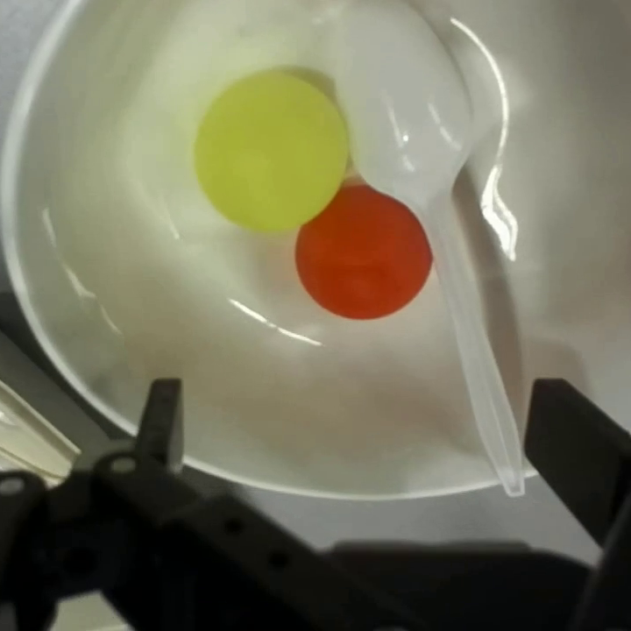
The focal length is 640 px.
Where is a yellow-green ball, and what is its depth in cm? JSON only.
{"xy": [271, 143], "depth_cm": 17.4}
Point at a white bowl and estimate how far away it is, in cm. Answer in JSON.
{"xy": [356, 406], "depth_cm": 23.8}
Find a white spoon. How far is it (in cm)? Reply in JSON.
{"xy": [399, 84], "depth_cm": 16.8}
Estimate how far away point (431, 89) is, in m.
0.168
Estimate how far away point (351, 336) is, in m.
0.236
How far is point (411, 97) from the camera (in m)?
0.169
